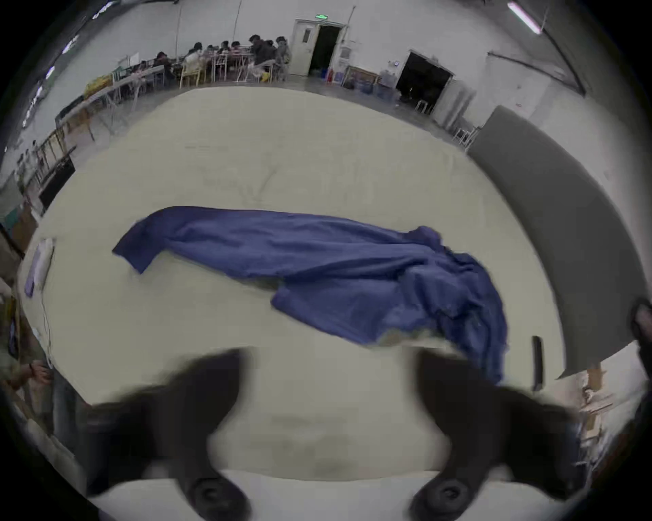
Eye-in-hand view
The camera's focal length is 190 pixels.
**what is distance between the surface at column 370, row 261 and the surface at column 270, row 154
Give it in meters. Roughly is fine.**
about 0.33 m

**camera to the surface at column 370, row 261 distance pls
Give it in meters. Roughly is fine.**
about 0.25 m

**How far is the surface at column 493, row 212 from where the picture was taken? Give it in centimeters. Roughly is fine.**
about 56 cm

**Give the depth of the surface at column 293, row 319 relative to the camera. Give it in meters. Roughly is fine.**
about 0.21 m

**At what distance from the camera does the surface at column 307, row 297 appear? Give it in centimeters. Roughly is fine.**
about 23 cm

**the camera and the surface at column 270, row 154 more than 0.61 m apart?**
nope

